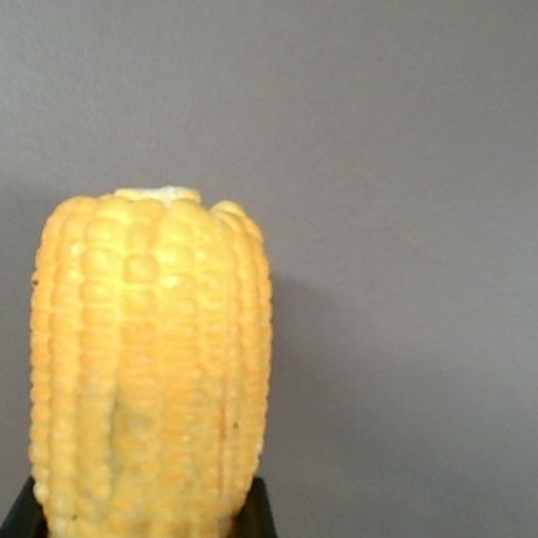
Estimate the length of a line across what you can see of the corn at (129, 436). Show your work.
Actual size: about 4.8 cm
Opposite edges: (32, 436), (262, 438)
Apparent size = sqrt((262 - 32)^2 + (438 - 436)^2) = 230 px
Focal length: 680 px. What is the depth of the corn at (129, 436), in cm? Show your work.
Distance from the camera = focal length * actual size / apparent size = 680 * 4.8 / 230 = 14.2 cm
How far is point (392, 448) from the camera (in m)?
0.22
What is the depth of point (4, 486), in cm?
22.2
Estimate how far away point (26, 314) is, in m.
0.22
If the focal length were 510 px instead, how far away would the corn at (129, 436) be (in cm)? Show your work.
Distance from the camera = focal length * actual size / apparent size = 510 * 4.8 / 230 = 10.6 cm
